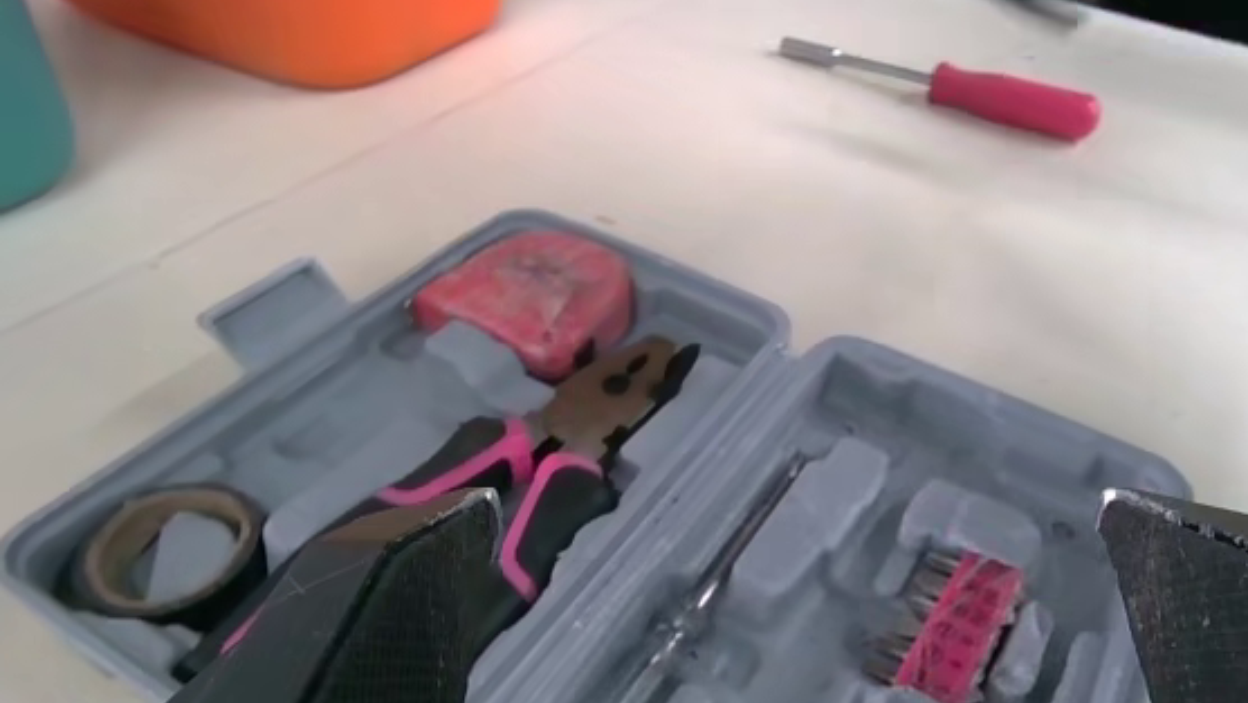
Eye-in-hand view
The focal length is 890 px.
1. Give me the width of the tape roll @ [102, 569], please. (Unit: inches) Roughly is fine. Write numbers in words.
Two inches
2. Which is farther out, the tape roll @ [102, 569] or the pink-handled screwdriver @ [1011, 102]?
The pink-handled screwdriver
